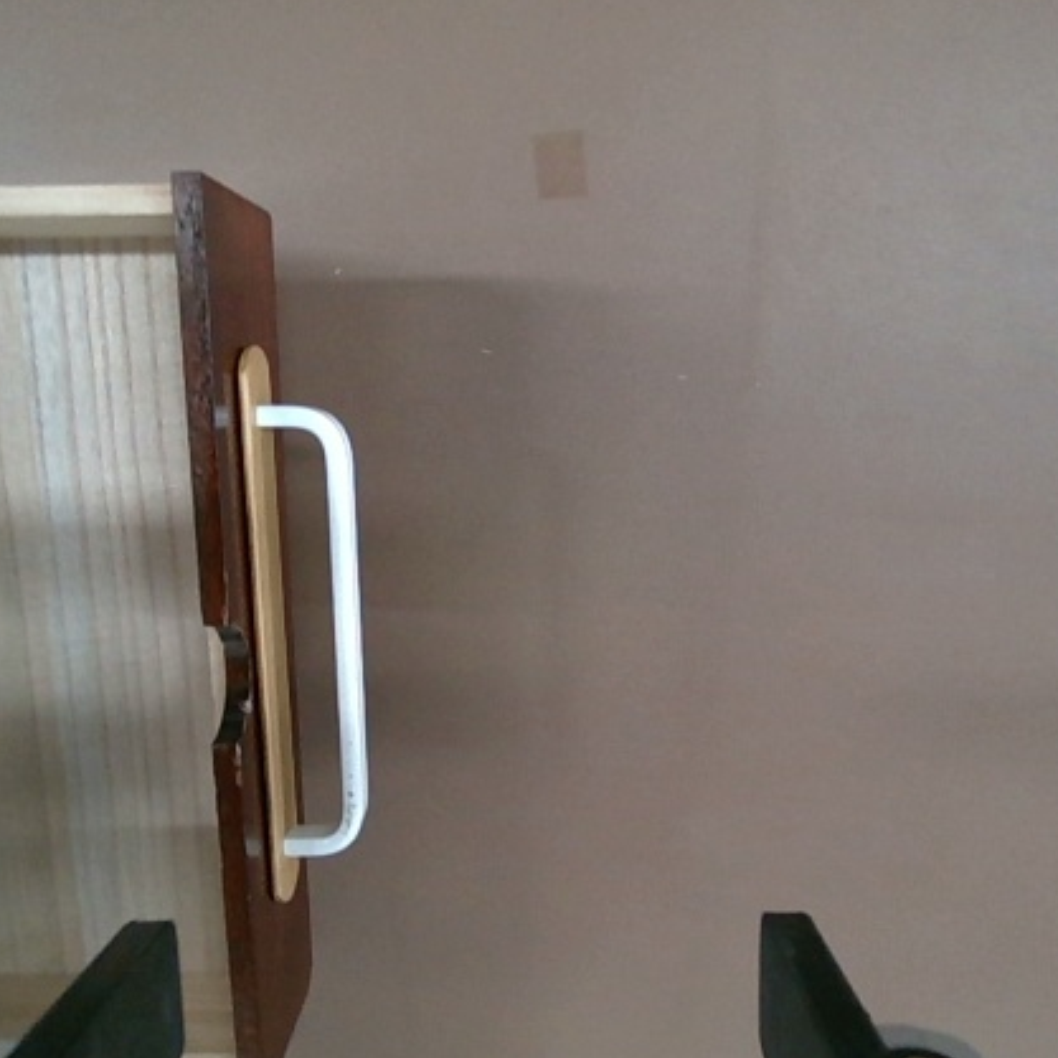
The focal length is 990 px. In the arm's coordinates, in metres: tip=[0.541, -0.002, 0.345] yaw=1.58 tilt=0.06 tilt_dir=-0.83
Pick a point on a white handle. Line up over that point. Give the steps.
White handle: at (305, 841)
Where the gripper would land: (538, 532)
Offset right in the picture ≈ -0.082 m
Offset up in the picture ≈ -0.088 m
Picture right, in the arm's axes = (cos(yaw), sin(yaw)) = (cos(1.58), sin(1.58)) = (-0.009, 1.000)
Picture up, in the arm's axes = (-sin(yaw), cos(yaw)) = (-1.000, -0.009)
Move = offset right * picture right + offset up * picture up = -0.082 * (-0.009, 1.000) + (-0.088) * (-1.000, -0.009) = (0.089, -0.081) m
New position = tip + move = (0.541, -0.002) + (0.089, -0.081) = (0.630, -0.083) m
Distance to move = sqrt(0.089^2 + (-0.081)^2) = 0.120 m
Lined up already (within 0.02 m)? 0.120 >= 0.02, so no
